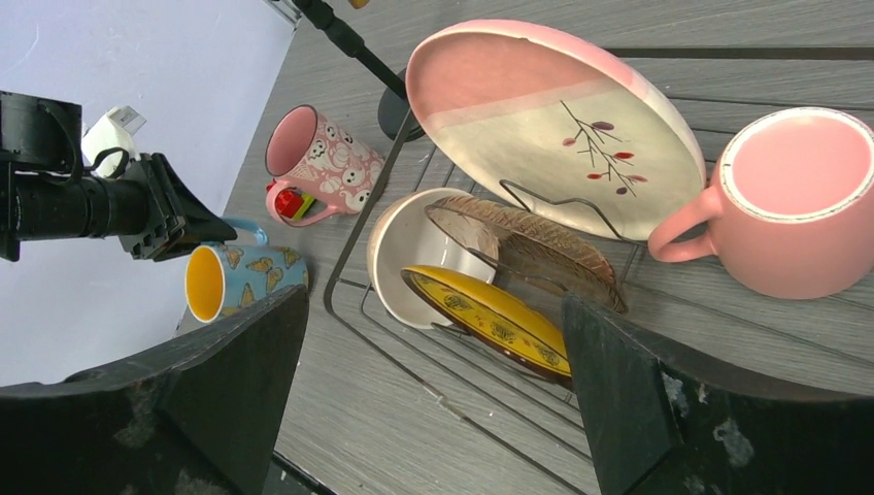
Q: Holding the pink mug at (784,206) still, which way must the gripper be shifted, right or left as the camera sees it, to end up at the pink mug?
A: right
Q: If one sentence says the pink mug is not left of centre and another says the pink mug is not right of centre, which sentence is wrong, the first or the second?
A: the second
